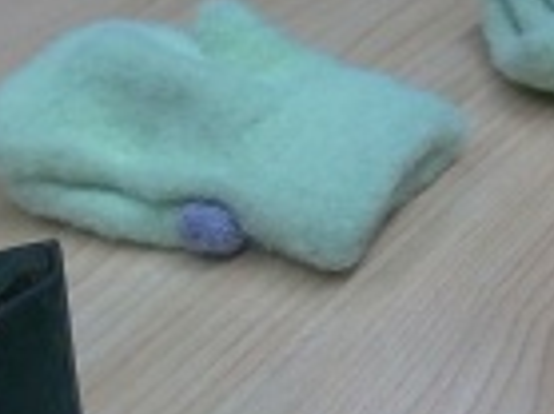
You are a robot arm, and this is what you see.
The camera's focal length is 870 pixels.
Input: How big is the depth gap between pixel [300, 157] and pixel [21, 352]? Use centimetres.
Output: 11.4 centimeters.
